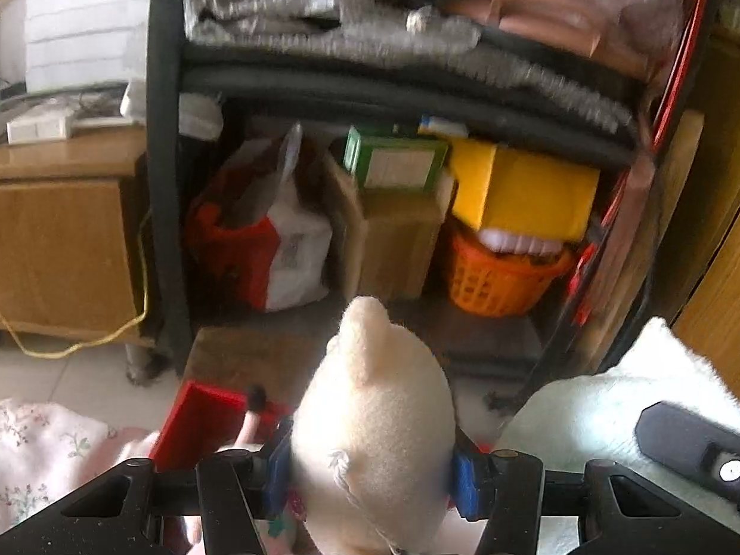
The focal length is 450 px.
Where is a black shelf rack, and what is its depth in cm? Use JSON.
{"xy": [306, 88], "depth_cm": 38.4}
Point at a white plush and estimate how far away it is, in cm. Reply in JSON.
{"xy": [372, 432], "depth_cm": 10.5}
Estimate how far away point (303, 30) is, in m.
0.342
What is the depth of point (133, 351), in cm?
62.9
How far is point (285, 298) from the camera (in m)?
0.643
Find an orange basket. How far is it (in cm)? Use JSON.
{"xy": [485, 281], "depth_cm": 68.8}
